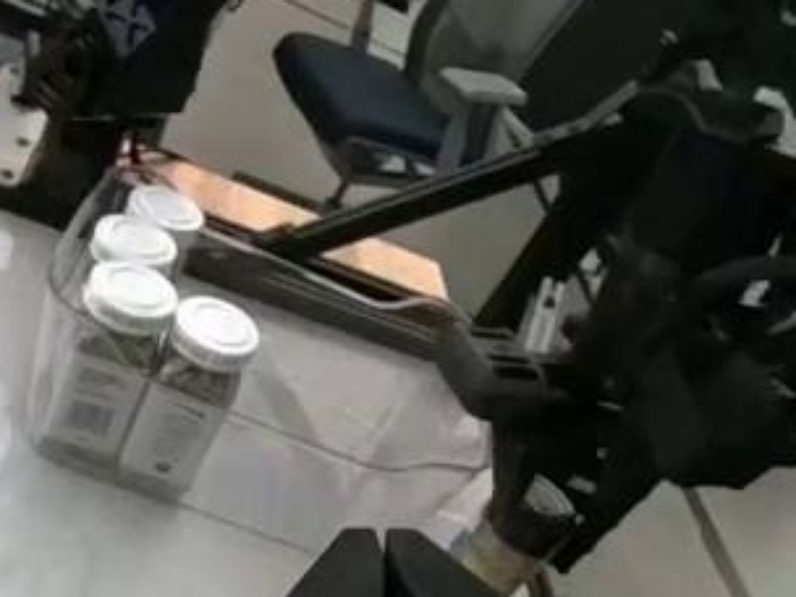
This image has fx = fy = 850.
Operator: If I'm looking through this camera, how far away is the spice jar near (213, 333)?
Options: 43.0 cm | 20.2 cm
Robot: 43.0 cm
Operator: How long is the spice jar near (213, 333) please?
Options: 41.9 cm | 11.1 cm | 21.6 cm | 81.5 cm
Robot: 11.1 cm
Operator: For a 7 cm opening, is the spice jar near (213, 333) narrow enough?
Options: No | Yes
Robot: Yes
